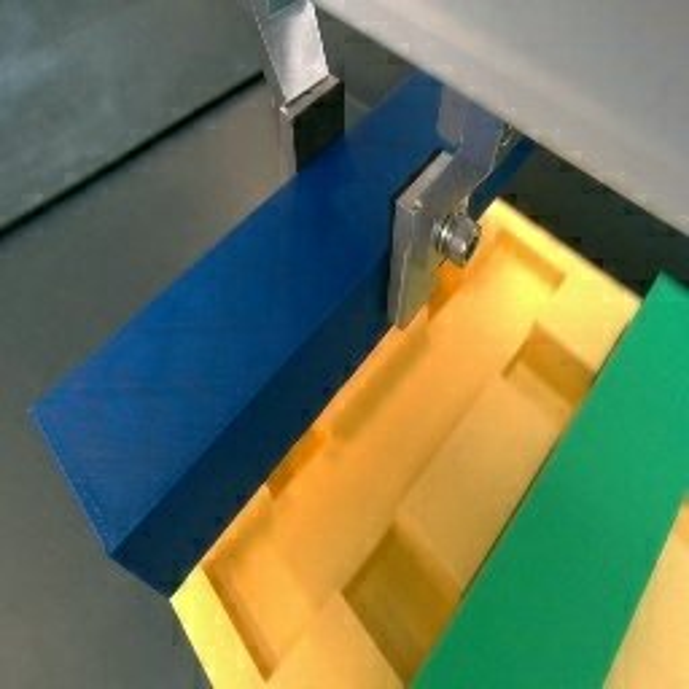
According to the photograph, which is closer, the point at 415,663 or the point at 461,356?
the point at 415,663

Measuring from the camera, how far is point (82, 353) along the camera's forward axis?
0.886ft

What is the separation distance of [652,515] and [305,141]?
0.15 m

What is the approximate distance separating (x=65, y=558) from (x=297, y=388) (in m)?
0.17

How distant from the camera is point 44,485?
0.23 metres

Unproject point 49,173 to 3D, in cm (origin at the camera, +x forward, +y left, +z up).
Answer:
(33.2, 22.9, 10.2)

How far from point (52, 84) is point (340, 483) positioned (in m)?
0.34

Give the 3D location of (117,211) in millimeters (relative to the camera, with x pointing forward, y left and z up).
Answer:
(332, 175, 80)

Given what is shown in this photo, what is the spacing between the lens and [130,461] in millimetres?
101

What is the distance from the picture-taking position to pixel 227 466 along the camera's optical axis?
0.11 metres

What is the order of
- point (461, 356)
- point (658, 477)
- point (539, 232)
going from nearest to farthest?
1. point (658, 477)
2. point (461, 356)
3. point (539, 232)

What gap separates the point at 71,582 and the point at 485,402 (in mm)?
211

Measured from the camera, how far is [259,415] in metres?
0.11

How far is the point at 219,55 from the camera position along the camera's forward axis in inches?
15.54

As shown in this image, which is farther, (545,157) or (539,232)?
(545,157)

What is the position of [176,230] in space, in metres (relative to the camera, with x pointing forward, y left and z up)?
(0.320, 0.123, 0.065)

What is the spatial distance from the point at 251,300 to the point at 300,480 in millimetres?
78

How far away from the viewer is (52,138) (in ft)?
1.09

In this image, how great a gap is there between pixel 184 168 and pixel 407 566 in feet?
0.99

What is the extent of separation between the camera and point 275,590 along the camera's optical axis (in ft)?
0.53

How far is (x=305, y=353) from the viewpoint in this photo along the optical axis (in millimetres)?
119

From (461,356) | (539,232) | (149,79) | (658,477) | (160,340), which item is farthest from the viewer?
(149,79)
